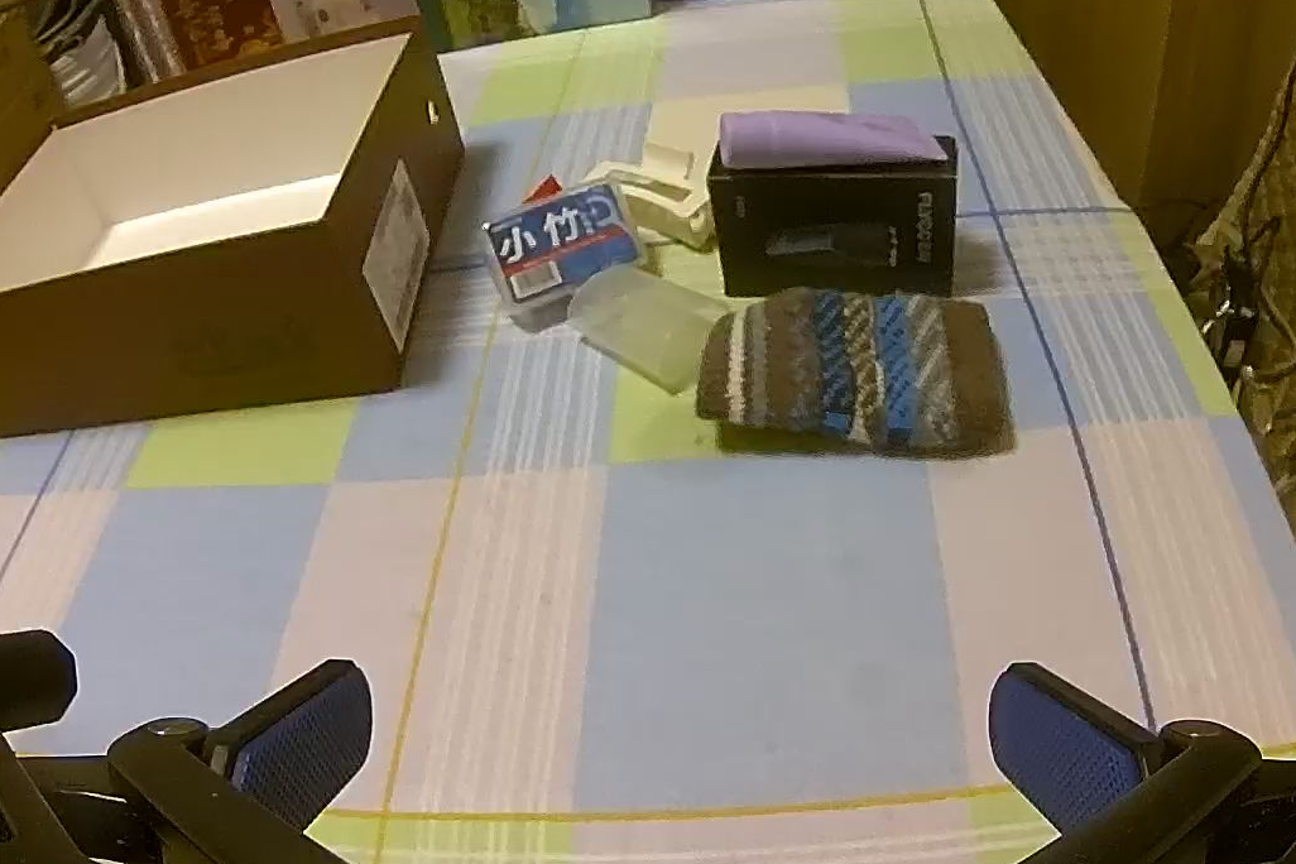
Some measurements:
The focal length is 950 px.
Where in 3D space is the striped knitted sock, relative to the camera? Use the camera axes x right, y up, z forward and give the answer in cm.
[10.1, 3.5, 43.4]
